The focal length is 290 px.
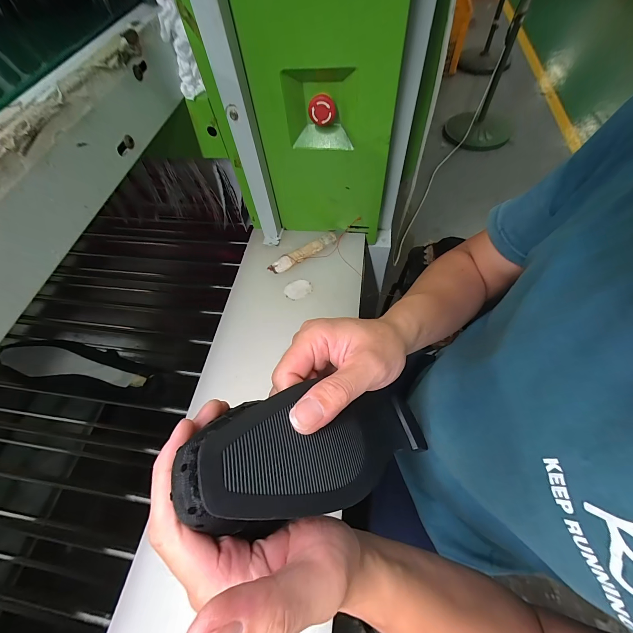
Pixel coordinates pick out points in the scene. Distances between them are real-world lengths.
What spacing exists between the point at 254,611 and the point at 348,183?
0.513m

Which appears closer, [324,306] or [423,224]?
[324,306]

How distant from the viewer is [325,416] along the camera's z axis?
18.0 centimetres

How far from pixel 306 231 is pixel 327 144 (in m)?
0.181

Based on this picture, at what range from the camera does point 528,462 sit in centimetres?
21.5

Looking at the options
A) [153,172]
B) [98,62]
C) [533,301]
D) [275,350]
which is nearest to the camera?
[533,301]

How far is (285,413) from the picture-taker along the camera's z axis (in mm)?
181

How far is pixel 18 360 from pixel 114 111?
0.429m

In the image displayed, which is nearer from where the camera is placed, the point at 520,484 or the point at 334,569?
the point at 334,569

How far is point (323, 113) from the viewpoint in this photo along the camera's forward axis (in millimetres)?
400

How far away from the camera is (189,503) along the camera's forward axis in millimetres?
137

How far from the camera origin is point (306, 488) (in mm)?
162

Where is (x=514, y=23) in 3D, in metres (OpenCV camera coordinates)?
(1.002, -1.482, 1.443)

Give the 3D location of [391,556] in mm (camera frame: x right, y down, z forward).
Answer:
(57, 183, 218)

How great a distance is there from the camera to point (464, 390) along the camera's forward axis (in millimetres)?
284

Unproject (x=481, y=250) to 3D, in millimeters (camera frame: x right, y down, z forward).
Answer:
(216, -86, 373)

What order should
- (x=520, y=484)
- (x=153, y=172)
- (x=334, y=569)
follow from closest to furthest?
(x=334, y=569)
(x=520, y=484)
(x=153, y=172)

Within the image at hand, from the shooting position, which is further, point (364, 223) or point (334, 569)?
point (364, 223)

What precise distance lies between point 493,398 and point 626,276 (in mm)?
125

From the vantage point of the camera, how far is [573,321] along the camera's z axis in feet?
0.658

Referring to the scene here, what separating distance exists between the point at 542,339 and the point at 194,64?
504 millimetres

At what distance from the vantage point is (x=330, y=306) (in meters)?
0.510

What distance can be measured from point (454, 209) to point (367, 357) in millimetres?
1690
